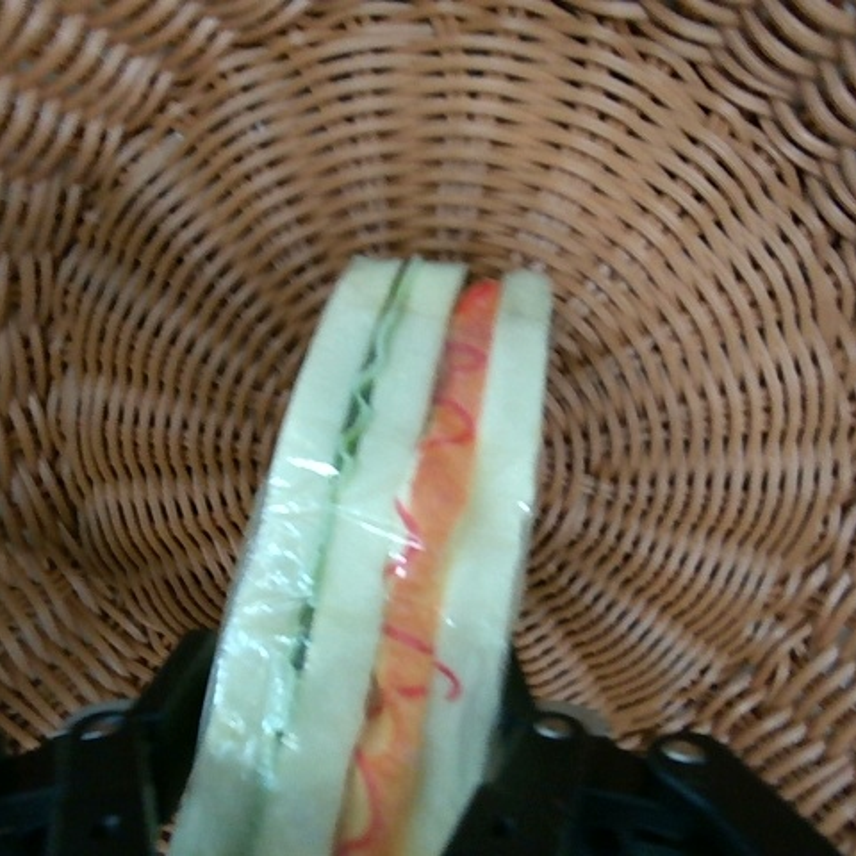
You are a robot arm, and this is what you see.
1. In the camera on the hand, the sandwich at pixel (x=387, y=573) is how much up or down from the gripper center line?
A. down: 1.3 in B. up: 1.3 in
B
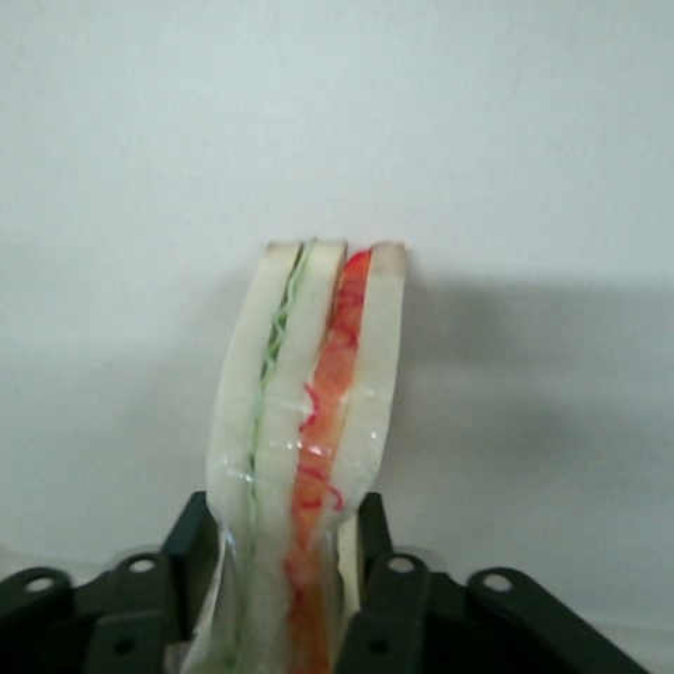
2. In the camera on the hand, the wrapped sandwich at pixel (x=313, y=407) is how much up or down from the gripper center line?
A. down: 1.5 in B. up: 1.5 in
B
